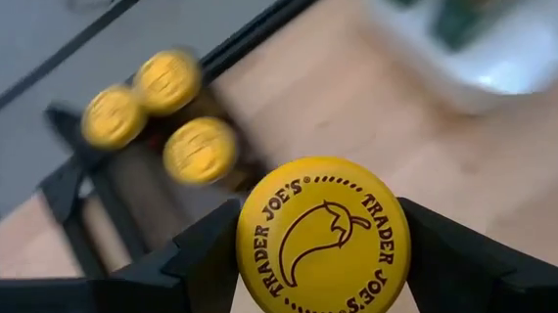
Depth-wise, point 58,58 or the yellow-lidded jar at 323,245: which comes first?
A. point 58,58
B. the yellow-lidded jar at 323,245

B

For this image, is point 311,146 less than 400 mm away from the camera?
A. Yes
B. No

A

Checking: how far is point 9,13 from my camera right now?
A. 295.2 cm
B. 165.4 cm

B

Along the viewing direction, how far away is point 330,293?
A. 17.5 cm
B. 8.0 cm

B

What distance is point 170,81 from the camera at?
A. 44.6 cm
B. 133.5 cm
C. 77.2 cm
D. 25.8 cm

D

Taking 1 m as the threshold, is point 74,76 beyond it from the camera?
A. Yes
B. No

A

